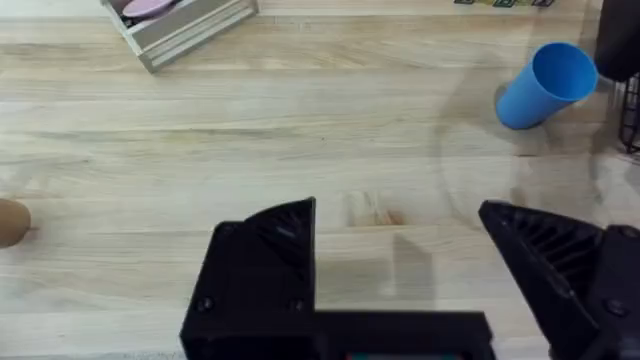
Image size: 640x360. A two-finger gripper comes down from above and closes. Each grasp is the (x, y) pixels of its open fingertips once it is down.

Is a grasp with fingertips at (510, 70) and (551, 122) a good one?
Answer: Yes

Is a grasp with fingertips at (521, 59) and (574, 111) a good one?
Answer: Yes

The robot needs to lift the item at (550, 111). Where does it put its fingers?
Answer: [[519, 60], [576, 110]]

